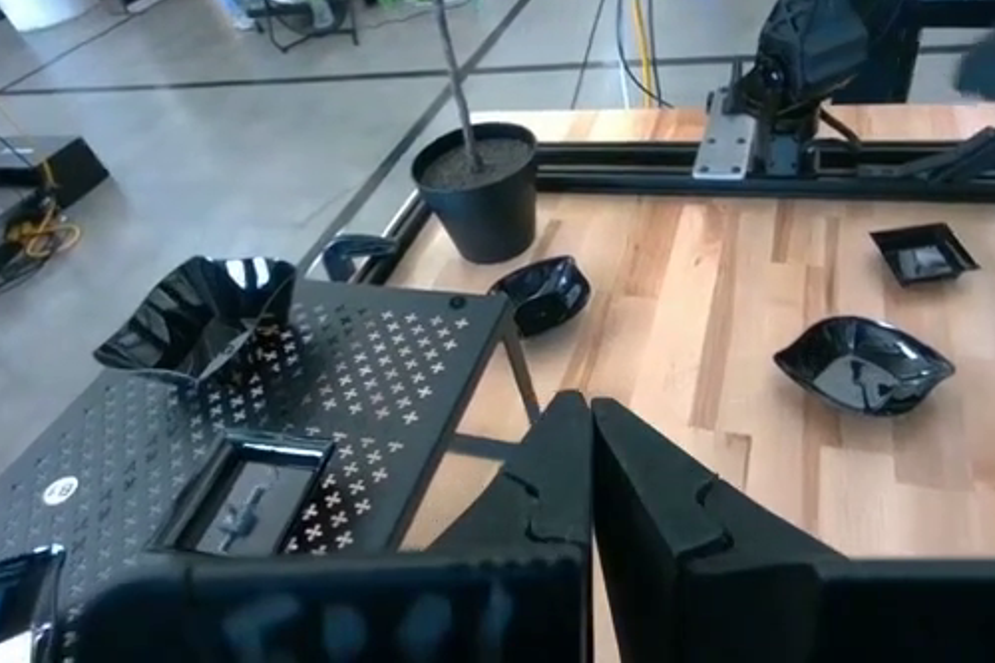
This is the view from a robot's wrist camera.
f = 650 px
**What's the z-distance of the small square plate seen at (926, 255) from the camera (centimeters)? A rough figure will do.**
51 centimeters

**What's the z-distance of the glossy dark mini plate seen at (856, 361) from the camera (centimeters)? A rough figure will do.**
44 centimeters

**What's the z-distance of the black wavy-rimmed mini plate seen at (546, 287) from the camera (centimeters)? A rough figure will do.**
55 centimeters

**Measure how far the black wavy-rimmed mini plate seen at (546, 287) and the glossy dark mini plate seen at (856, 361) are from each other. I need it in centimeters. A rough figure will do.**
24 centimeters

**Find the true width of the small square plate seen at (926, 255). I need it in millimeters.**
62 millimeters

